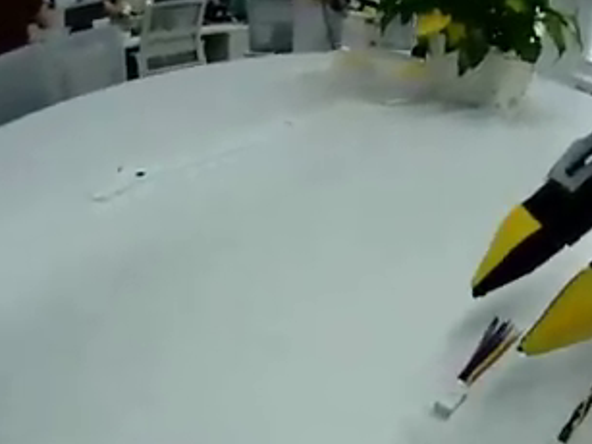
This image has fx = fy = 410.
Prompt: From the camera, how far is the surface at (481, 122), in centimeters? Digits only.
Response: 58.0

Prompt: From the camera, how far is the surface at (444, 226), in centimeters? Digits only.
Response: 29.4

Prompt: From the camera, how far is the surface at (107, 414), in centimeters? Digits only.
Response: 15.9

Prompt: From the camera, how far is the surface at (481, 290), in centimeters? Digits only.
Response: 18.3

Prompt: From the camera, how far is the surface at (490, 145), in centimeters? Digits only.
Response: 48.1

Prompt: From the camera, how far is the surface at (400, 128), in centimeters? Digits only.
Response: 51.2

